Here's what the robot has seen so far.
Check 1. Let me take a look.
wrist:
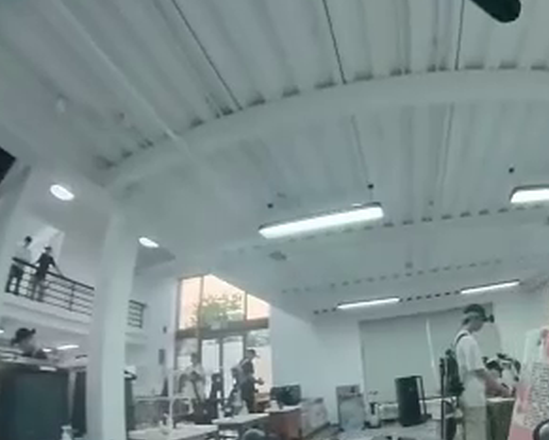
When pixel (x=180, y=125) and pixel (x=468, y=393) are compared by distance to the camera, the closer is pixel (x=468, y=393).
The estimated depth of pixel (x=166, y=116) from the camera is 2.2 metres.
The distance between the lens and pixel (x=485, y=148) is 2.1 metres.
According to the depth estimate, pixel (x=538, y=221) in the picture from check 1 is 2.5 metres from the camera.
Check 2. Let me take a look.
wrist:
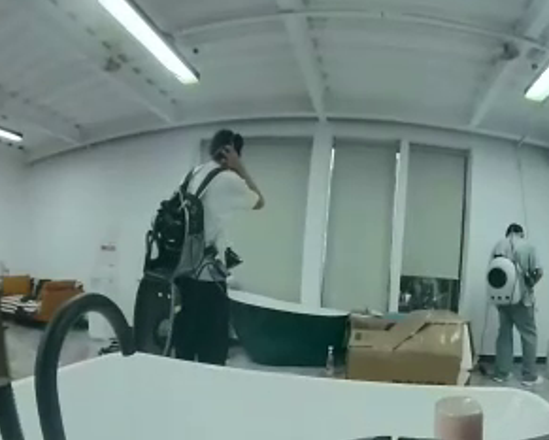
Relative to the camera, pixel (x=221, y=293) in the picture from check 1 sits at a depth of 4.8 metres.
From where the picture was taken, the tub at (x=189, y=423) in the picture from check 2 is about 0.9 metres away.
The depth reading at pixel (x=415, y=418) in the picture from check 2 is 0.6 metres.
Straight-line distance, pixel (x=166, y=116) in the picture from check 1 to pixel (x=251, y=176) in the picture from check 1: 0.9 metres.
